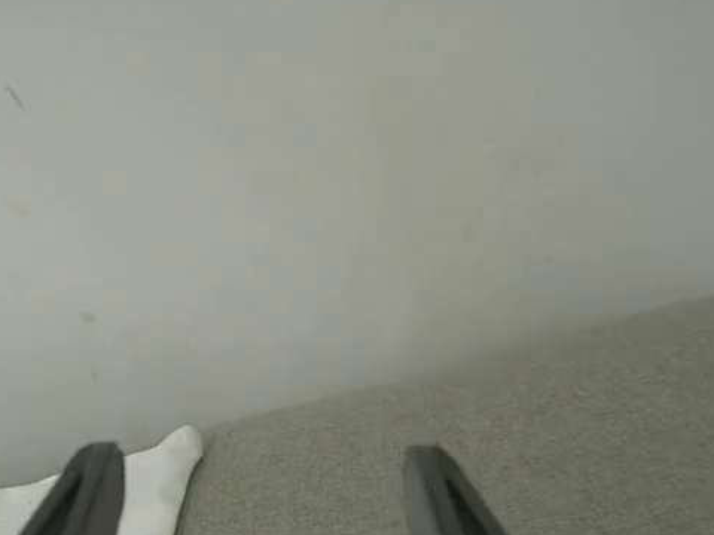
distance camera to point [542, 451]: 0.339 m
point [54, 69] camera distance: 0.434 m
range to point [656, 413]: 0.347 m
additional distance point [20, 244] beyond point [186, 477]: 0.101 m
